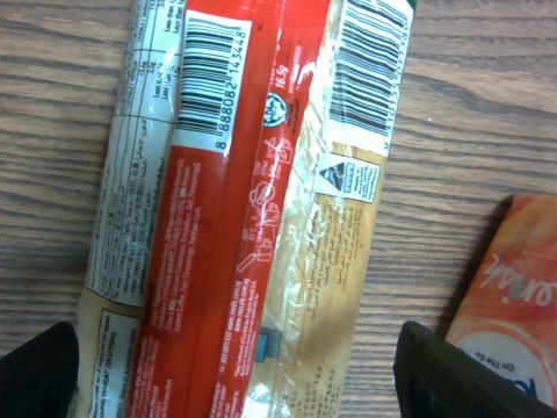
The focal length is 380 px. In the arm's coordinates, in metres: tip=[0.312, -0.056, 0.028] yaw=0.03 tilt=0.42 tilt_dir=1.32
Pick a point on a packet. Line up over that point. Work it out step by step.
Packet: pixel (525, 329)
Spot straight below the gripper: (227, 343)
Gap right in the image ≈ 0.093 m
Gap up in the image ≈ -0.004 m
Image right, in the arm's axes = (cos(yaw), sin(yaw)) = (cos(0.03), sin(0.03)) = (1.000, 0.030)
Image up, in the arm's axes = (-sin(yaw), cos(yaw)) = (-0.030, 1.000)
Move = gap right × image right + gap up × image up = 0.093 × (1.000, 0.030) + (-0.004) × (-0.030, 1.000) = (0.093, -0.001) m
Goal = tip + move = (0.312, -0.056) + (0.093, -0.001) = (0.405, -0.057) m
Distance to move = √(0.093² + (-0.001)²) = 0.093 m
Lined up before the move (within 0.02 m)? 0.093 ≥ 0.02, so no
